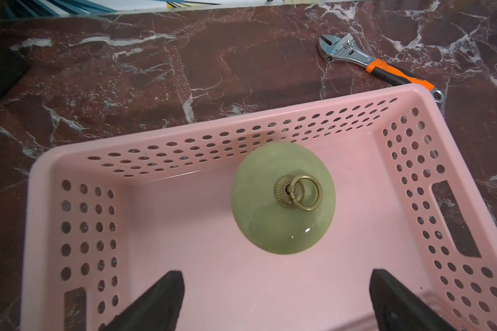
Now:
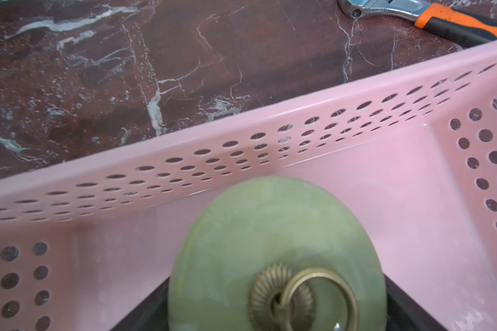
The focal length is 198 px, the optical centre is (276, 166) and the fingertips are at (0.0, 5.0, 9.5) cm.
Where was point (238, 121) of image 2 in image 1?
[255, 115]
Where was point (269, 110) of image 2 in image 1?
[275, 111]
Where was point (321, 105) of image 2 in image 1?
[306, 110]
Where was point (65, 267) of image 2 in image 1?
[122, 211]
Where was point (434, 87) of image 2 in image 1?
[367, 107]
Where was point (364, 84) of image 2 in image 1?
[329, 101]
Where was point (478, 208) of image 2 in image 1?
[398, 184]
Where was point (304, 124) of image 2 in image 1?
[297, 121]
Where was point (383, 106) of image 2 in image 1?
[340, 115]
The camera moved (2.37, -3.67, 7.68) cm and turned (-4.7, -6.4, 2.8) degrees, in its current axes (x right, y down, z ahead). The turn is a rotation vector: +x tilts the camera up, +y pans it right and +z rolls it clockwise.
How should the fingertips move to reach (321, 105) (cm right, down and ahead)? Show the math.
Match in image 1: (306, 110)
Lens distortion: small, but non-square pixels can throw off triangulation
Depth ≈ 9.3 cm
Right of the camera ≈ 2.1 cm
Down from the camera ≈ -2.7 cm
From the fingertips = (right, down, depth) - fingertips = (2.1, -2.7, 9.3) - (0.0, 5.0, 9.5) = (2.1, -7.7, -0.2) cm
Between the fingers? no
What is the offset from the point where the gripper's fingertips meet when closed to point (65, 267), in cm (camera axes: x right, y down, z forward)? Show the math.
Match in image 1: (122, 211)
Lens distortion: small
Corrected for the turn = (122, 211) rotated by (4.7, 6.4, -2.8) degrees = (159, 198)
Disparity in x = 159 - 65 = 94 px
Pixels from centre = 159 - 276 = -117 px
Depth = (focal length · move right - pixels from centre · move ahead) / disparity = (198 · 2.37 - (-117) · 7.68) / 94 = (469.26 - (-898.56)) / 94 = 1367.82 / 94 = 14.6 cm
Right of the camera ≈ -15.6 cm
Down from the camera ≈ 7.0 cm
From the fingertips = (right, down, depth) - fingertips = (-15.6, 7.0, 14.6) - (0.0, 5.0, 9.5) = (-15.6, 2.0, 5.1) cm
Between the fingers? no
